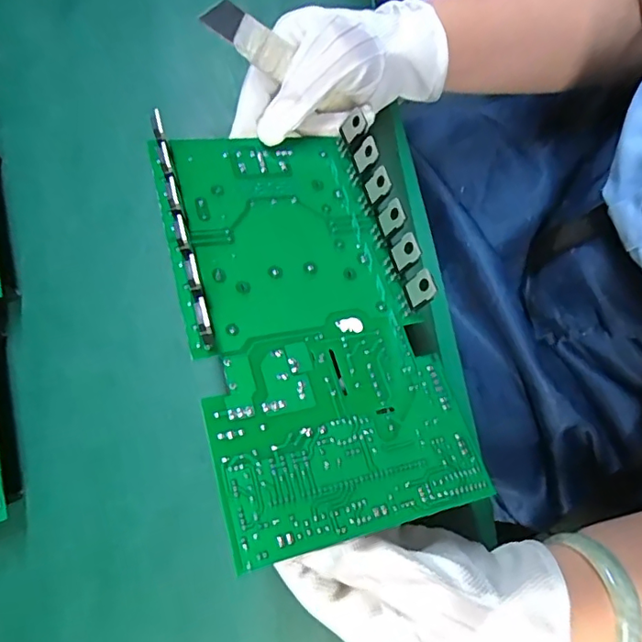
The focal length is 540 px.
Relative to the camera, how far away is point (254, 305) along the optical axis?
274 millimetres

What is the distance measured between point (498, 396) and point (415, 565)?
21.1cm

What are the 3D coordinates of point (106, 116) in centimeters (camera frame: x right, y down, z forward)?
(-15.4, -14.7, 38.5)

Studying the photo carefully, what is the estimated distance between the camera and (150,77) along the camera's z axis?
0.38 metres

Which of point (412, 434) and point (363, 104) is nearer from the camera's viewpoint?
point (412, 434)

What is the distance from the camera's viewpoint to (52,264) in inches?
14.51

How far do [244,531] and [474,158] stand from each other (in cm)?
37.7

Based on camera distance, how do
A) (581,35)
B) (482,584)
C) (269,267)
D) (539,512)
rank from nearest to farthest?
(482,584)
(269,267)
(581,35)
(539,512)

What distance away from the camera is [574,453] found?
39.1 centimetres

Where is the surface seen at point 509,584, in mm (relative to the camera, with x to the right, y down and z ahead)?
(91, 128, 260)

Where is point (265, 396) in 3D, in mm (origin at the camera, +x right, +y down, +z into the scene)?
(-26, 35, 251)

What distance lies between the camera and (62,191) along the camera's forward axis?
1.269 ft

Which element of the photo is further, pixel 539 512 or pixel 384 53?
pixel 539 512

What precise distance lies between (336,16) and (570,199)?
24.2 centimetres

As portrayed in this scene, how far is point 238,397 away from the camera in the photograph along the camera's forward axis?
24.7cm

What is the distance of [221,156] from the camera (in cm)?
31.2

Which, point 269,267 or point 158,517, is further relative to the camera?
point 158,517

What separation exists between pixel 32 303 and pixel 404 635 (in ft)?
0.97

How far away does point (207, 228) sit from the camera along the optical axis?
0.29m

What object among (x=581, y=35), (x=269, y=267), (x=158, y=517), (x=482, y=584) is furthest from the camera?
(x=581, y=35)

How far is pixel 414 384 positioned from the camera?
10.76 inches

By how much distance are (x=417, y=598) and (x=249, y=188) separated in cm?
22.5

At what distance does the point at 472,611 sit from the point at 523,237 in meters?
0.31
